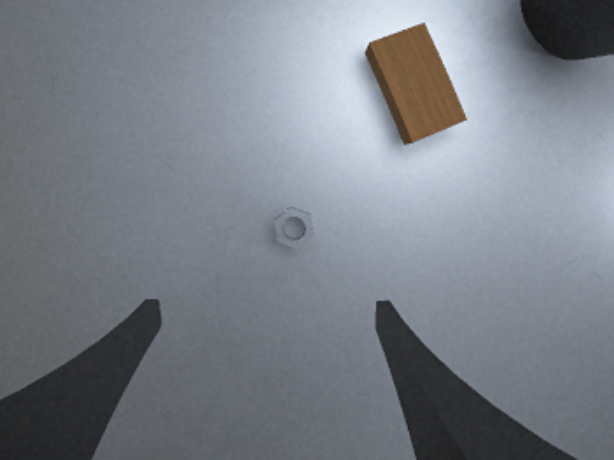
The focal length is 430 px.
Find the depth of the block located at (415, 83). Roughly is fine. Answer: 8 inches.
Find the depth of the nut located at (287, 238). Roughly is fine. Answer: 9 inches.
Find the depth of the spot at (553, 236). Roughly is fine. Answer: 9 inches.
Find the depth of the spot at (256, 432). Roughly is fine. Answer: 10 inches.
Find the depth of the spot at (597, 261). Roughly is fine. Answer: 9 inches.
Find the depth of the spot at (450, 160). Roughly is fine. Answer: 9 inches.
